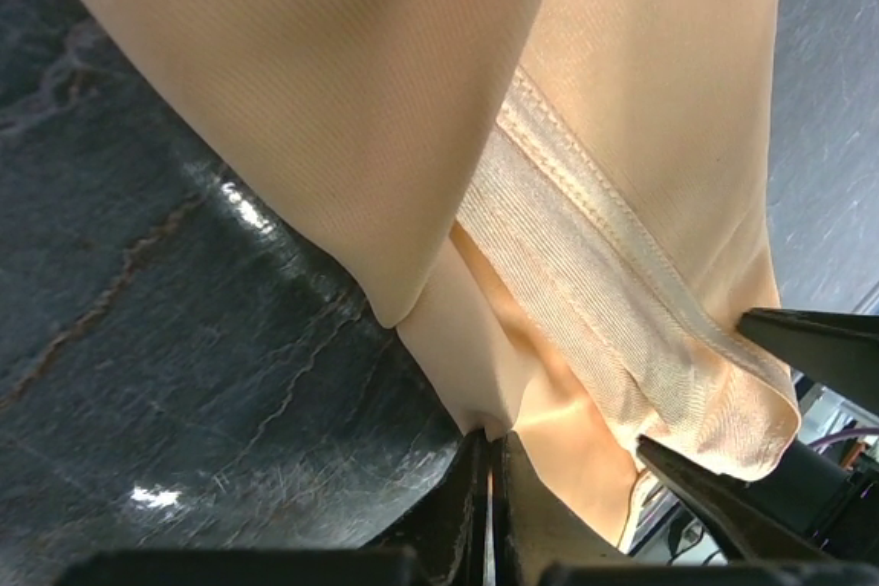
1. State the lateral offset of the napkin at pixel (x=642, y=181) with respect to the gripper tips. I need it in cm.
That's 3.4 cm to the right.
2. Measured only along the gripper's pointing direction, how far away from the fingertips is the napkin at pixel (x=642, y=181)? I need it in cm.
3.5 cm.
